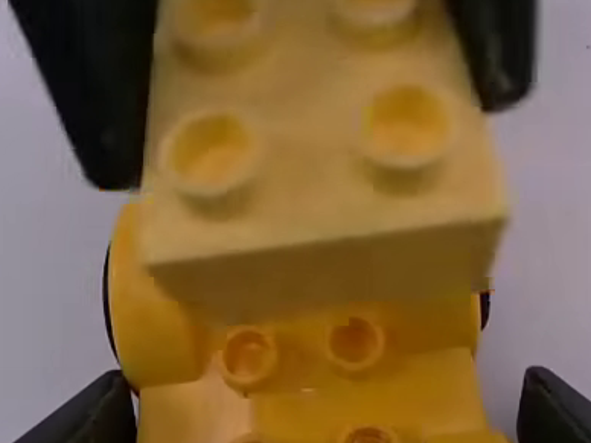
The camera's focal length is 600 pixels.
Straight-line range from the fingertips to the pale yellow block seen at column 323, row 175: 0.054 m.
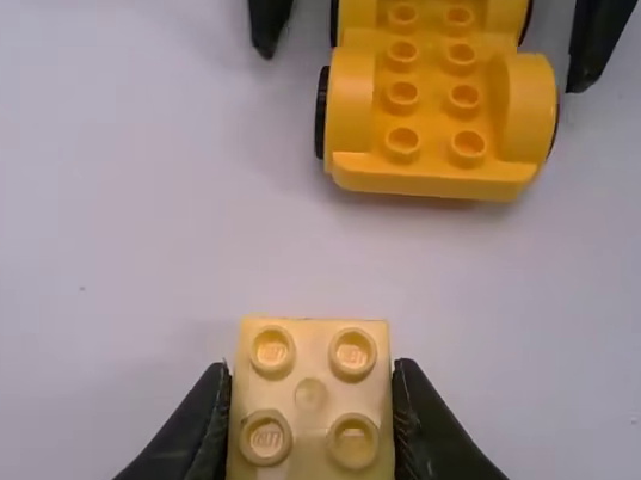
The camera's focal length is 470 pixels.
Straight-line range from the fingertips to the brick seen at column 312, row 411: 0.009 m.
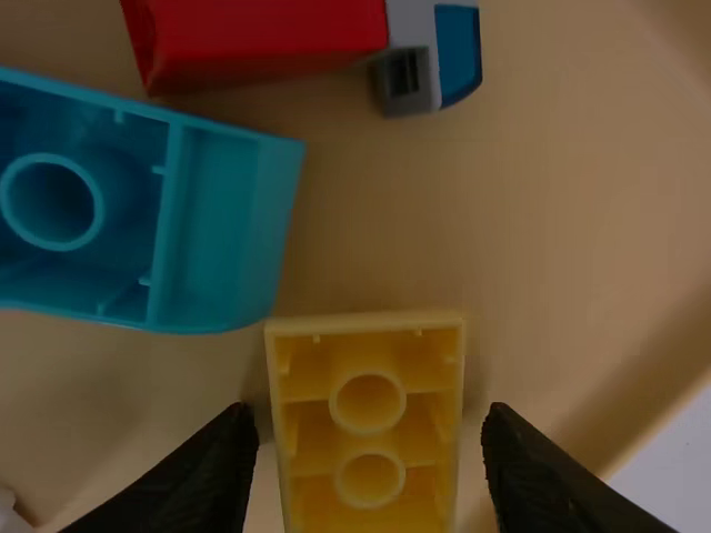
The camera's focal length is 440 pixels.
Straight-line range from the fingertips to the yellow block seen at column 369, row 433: 0.020 m.
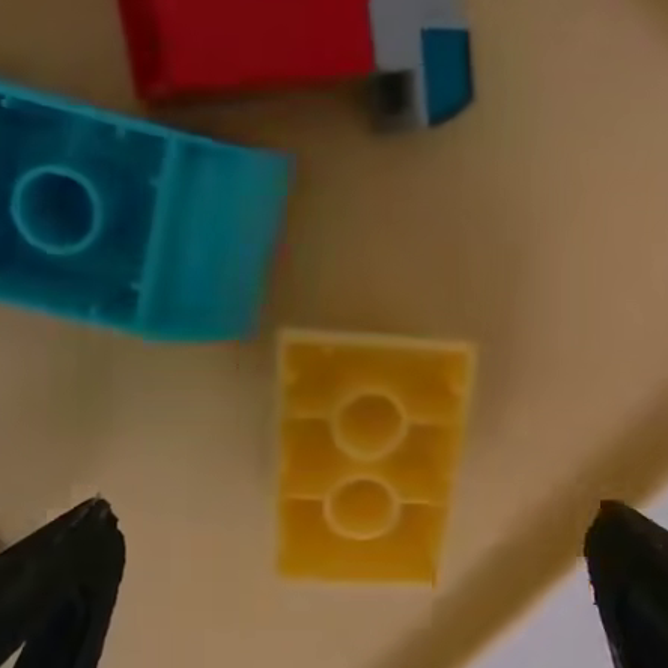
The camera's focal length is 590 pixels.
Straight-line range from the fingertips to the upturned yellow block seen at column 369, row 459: 0.013 m.
